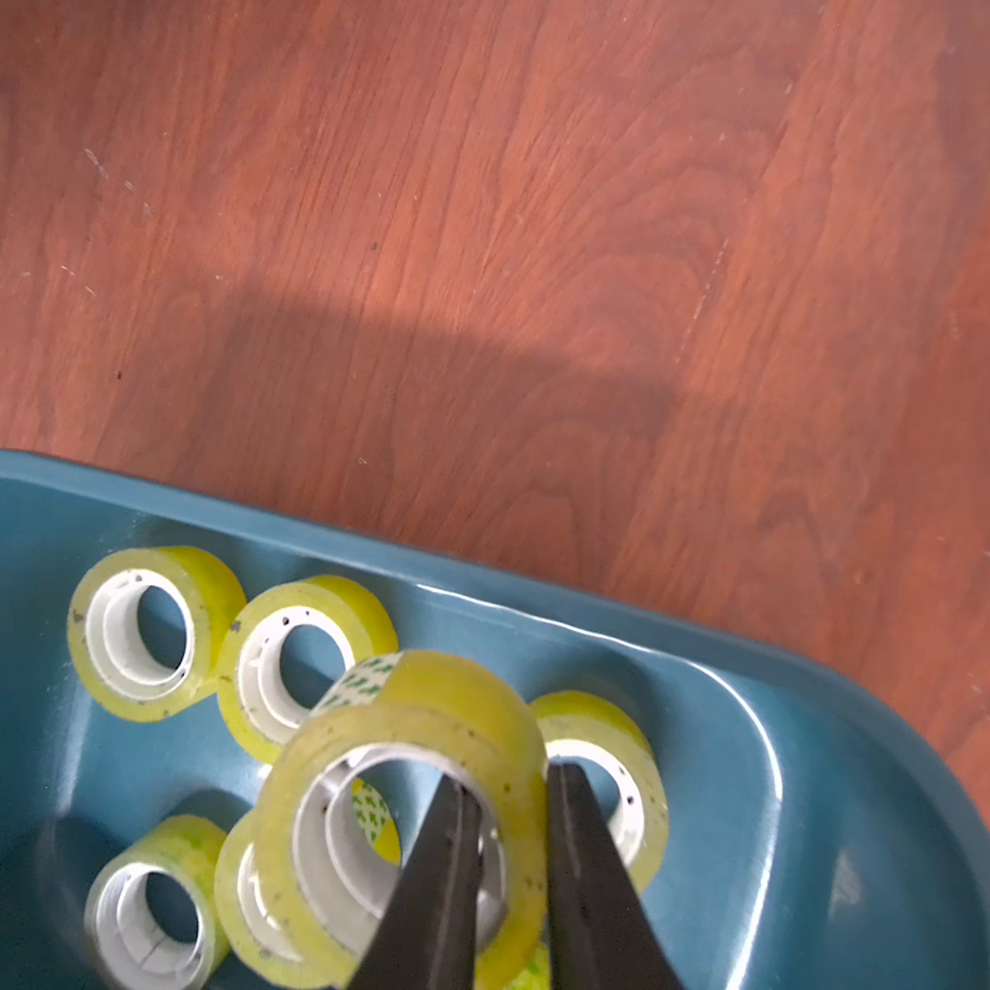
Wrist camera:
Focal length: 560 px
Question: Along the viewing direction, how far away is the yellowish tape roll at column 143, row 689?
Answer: The yellowish tape roll at column 143, row 689 lies at roughly 16.4 cm from the camera.

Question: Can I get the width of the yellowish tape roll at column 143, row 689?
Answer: For the yellowish tape roll at column 143, row 689, the width is 4.8 cm.

